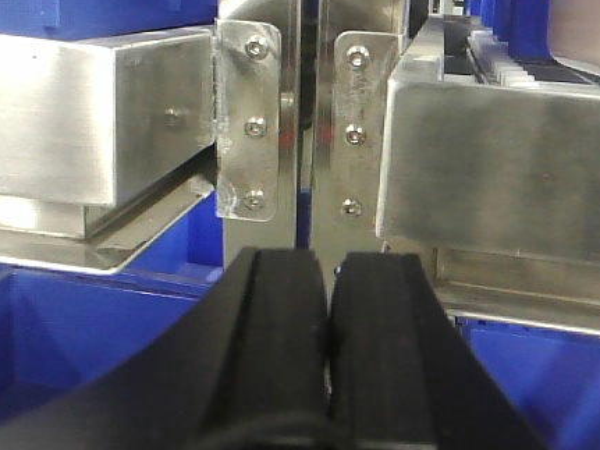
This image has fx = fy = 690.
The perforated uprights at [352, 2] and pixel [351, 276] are 11.7 inches apart.
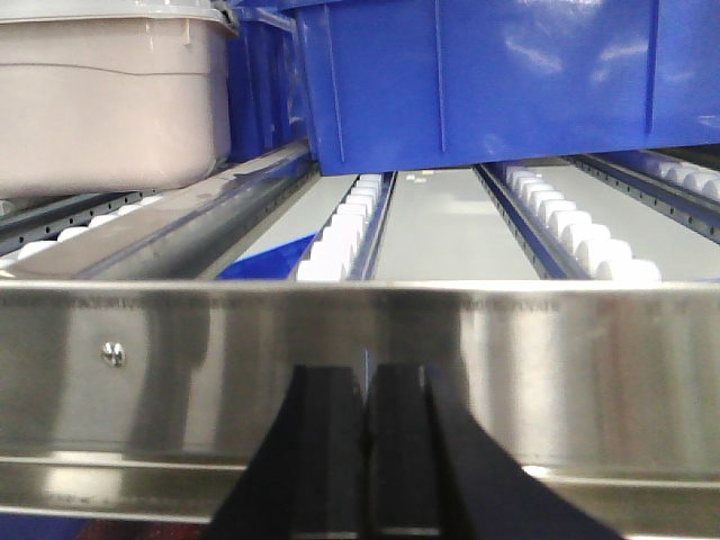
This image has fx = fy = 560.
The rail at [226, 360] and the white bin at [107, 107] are 13.8 inches apart.
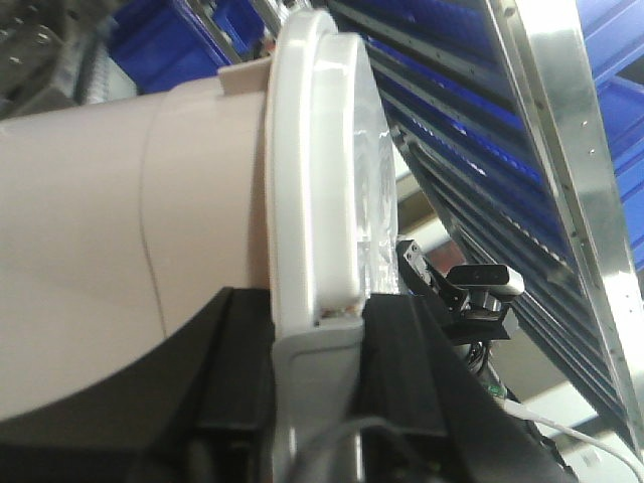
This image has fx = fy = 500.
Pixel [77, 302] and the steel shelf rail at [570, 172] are 28.7 inches apart.
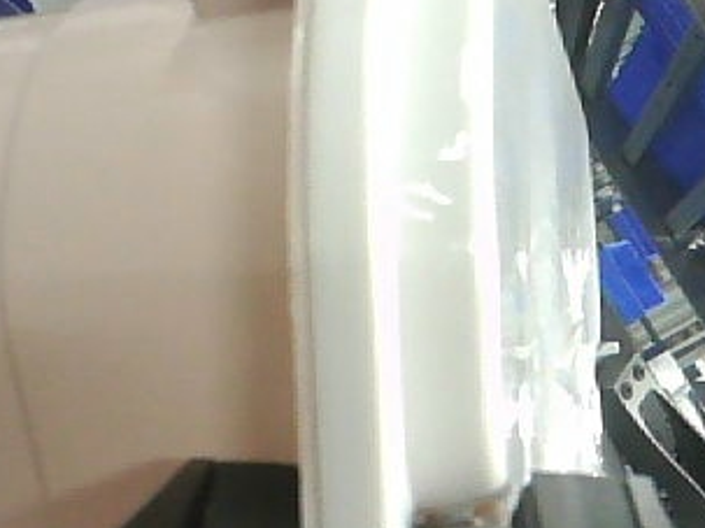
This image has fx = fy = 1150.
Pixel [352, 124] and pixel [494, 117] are 0.6 inches apart.
